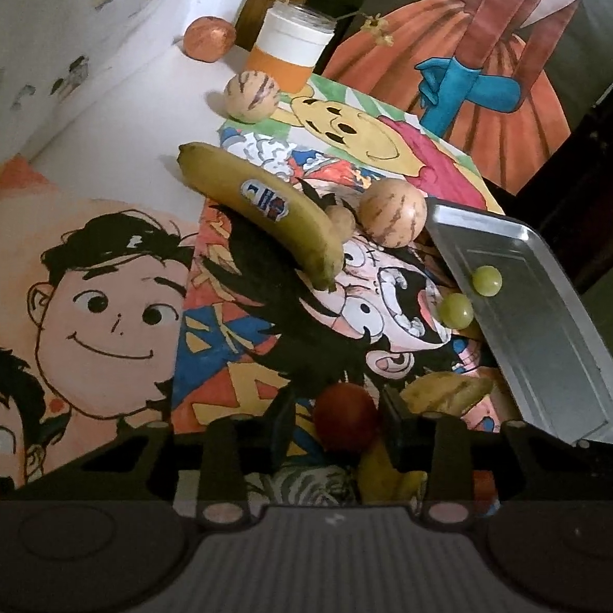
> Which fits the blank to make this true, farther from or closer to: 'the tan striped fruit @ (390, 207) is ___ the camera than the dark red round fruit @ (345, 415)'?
farther from
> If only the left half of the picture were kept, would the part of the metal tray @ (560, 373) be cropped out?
yes
